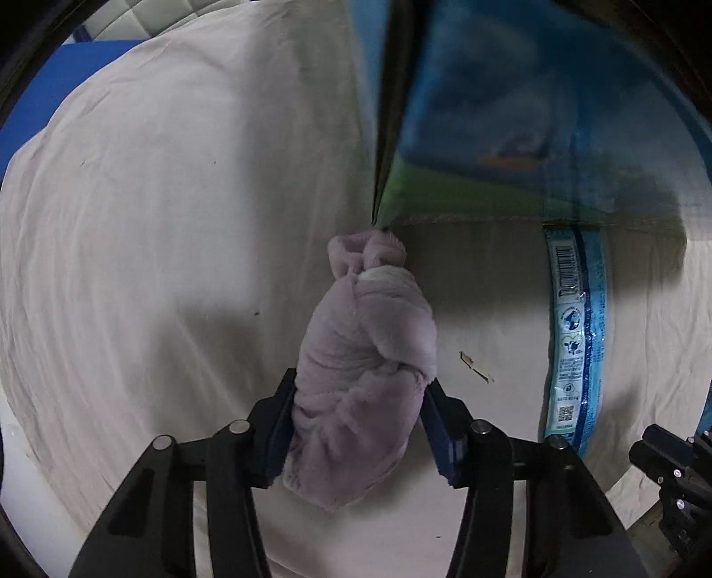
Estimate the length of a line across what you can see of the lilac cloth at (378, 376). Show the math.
Physical span ≈ 4.1 cm
Edge pixels: (299, 355), (424, 389)
Apparent span = √((424 - 299)² + (389 - 355)²) = 130 px
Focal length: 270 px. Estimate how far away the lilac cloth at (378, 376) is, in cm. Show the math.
Distance from the camera = focal length · physical span / apparent span = 270 · 4.1 / 130 = 8.5 cm
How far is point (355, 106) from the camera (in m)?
0.102
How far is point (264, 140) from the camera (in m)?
0.100
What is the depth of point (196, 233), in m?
0.102
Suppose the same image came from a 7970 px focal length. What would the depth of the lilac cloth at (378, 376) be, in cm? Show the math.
Distance from the camera = focal length · physical span / apparent span = 7970 · 4.1 / 130 = 251.4 cm
